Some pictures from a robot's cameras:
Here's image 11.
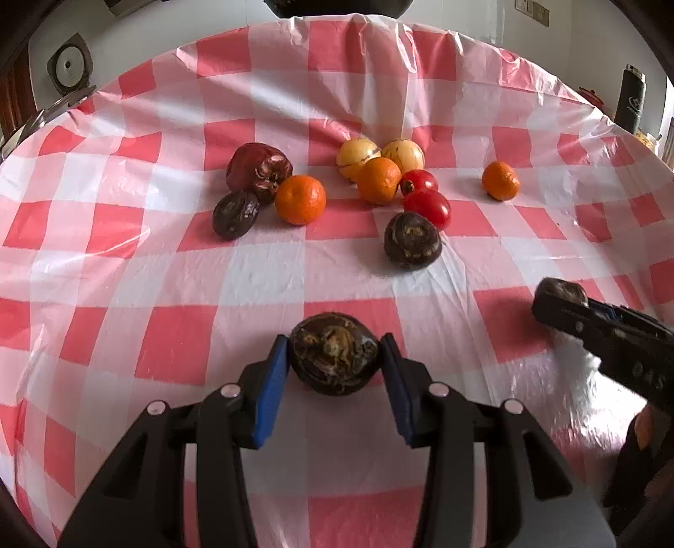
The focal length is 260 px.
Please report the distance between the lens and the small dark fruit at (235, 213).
180 mm

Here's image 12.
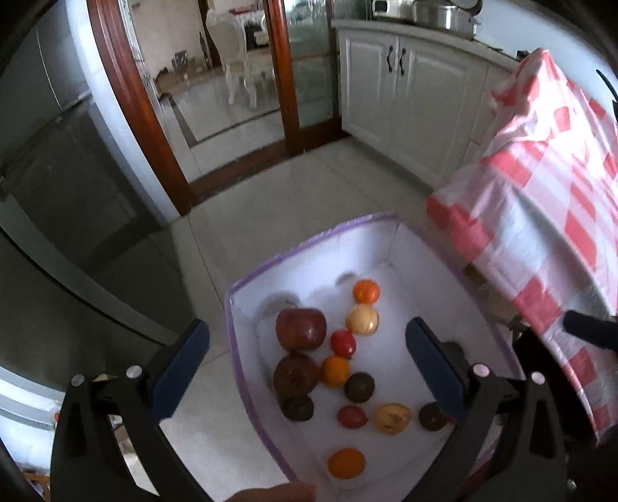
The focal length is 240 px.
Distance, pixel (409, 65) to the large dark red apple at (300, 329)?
988 mm

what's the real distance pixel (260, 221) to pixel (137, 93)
842 mm

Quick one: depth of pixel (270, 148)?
1398 mm

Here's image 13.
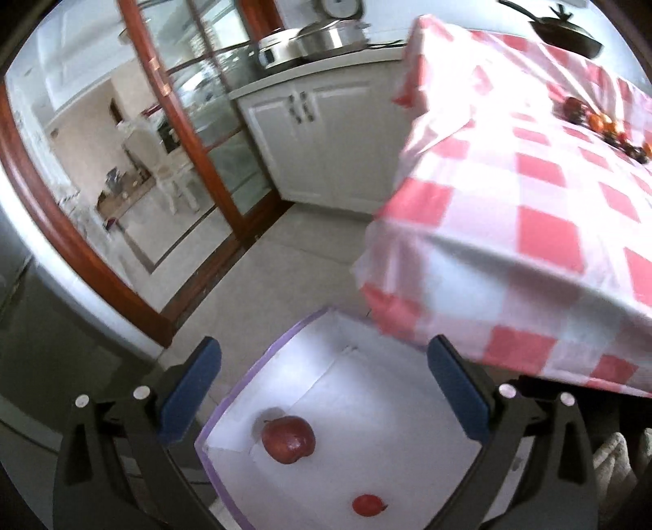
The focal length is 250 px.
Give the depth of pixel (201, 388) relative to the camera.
83 mm

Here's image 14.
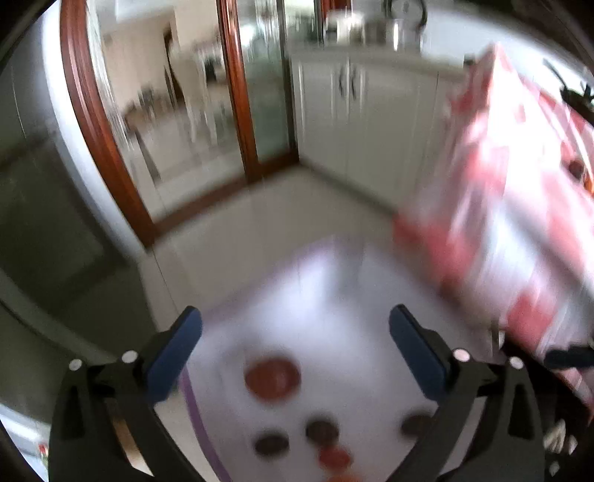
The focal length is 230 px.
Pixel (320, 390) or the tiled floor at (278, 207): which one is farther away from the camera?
the tiled floor at (278, 207)

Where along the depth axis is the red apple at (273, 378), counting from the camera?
215 mm

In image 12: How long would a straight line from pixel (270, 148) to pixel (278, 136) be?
145 mm

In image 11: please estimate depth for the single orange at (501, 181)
213 mm

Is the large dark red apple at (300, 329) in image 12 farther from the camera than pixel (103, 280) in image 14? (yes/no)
no

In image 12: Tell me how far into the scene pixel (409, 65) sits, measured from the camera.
644 mm

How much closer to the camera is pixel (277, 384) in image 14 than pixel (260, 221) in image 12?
842 mm

